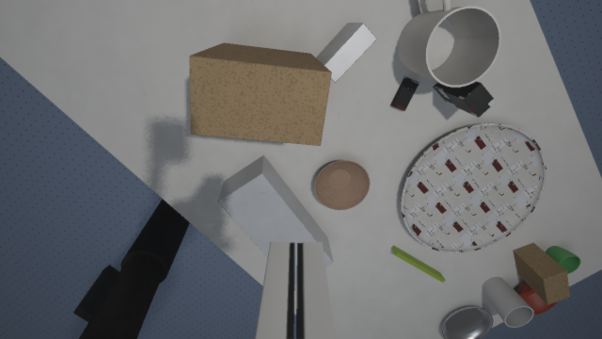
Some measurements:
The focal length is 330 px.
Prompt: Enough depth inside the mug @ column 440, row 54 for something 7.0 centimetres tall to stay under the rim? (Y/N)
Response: Y

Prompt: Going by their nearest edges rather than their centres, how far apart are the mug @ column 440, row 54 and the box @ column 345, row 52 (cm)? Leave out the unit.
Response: 6.1

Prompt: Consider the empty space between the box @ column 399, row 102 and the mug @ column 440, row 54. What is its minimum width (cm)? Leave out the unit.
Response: 1.2

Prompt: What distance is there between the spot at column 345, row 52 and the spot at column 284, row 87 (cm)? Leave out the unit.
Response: 14.3

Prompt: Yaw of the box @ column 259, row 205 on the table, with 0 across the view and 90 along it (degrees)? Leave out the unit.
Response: 57

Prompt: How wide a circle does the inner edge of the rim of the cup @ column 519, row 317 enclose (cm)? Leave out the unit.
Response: 5.6

